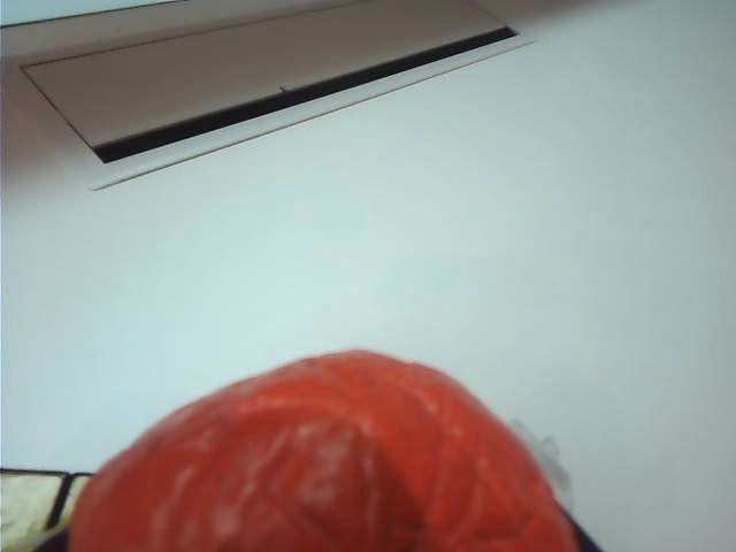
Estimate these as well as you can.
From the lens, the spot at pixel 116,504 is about 8.5 centimeters away.
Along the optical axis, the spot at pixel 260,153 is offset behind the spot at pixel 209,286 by 6.4 centimeters.
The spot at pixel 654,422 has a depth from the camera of 22.6 centimeters.
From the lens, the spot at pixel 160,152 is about 26.7 centimeters away.
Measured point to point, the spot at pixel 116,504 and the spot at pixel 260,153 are 22.6 centimeters apart.
